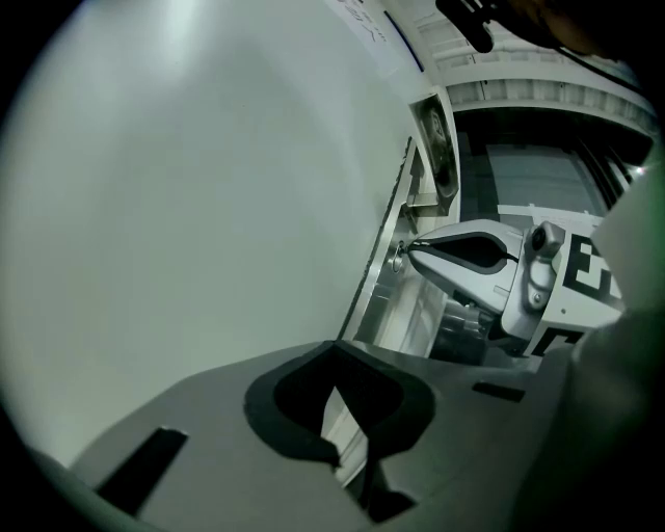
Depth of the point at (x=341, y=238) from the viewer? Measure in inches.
Around 4.8 in
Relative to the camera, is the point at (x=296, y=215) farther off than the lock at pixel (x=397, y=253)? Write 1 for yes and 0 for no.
0
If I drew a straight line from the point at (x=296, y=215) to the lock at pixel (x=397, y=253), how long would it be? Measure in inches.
Around 4.8 in
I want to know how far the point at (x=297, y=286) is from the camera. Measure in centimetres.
Around 10.0 cm
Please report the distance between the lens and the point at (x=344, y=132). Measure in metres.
Around 0.108 m
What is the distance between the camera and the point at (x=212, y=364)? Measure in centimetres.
Around 6.5 cm
